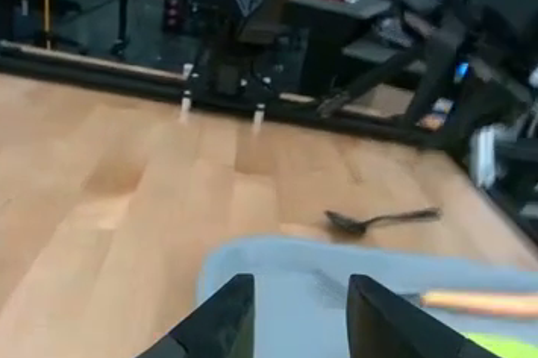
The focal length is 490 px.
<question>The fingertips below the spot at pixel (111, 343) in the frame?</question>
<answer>No</answer>
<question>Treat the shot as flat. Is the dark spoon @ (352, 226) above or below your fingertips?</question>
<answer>Above</answer>
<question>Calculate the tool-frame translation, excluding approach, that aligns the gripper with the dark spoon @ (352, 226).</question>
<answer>8.5 cm right; 12.6 cm down</answer>
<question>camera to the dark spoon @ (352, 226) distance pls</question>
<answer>About 48.6 cm</answer>
